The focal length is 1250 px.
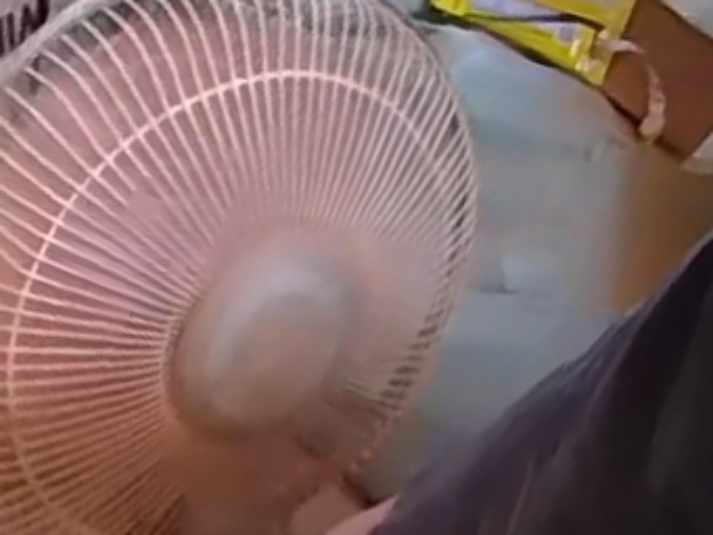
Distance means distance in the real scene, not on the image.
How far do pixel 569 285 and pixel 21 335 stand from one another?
0.46 meters

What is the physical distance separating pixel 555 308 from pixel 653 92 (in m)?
0.17

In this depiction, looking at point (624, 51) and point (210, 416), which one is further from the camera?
point (624, 51)

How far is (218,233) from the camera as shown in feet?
1.90

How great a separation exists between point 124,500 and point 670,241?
1.476 feet

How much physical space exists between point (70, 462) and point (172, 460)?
5.3cm

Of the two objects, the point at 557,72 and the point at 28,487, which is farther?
the point at 557,72

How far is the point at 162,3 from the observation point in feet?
1.82

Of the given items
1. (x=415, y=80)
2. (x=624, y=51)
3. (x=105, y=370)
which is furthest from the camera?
(x=624, y=51)

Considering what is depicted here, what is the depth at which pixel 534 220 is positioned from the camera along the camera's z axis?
89.1 centimetres

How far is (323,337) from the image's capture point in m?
0.64

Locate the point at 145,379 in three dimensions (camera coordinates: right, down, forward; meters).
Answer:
(-0.100, 0.053, 0.591)

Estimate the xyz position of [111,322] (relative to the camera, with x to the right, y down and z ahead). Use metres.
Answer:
(-0.111, 0.025, 0.566)

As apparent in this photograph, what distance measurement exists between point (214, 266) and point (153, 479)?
0.393 feet

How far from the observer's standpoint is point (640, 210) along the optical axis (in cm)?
88.5

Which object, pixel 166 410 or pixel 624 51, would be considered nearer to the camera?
pixel 166 410

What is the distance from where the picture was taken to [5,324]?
544 mm

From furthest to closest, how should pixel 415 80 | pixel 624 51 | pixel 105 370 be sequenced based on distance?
1. pixel 624 51
2. pixel 415 80
3. pixel 105 370

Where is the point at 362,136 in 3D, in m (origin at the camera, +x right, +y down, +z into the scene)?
(0.003, -0.065, 0.622)

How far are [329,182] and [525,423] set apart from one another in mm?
285

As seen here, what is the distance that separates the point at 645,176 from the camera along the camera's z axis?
877 mm

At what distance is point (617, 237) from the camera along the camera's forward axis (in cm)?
88.9

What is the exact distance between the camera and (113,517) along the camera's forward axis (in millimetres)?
625
